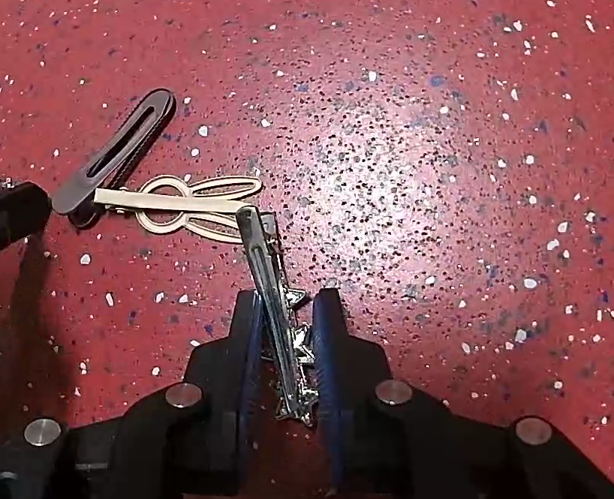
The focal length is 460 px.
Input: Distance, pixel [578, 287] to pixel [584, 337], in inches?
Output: Just about 0.6 in.
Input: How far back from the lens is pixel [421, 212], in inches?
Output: Estimated at 5.2 in.
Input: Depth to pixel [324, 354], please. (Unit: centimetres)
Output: Close to 9.5 cm.
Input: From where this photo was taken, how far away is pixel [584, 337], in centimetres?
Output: It's roughly 11.8 cm from the lens.
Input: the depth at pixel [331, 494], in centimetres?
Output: Depth: 12.4 cm.
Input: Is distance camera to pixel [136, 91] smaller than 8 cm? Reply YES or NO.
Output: NO
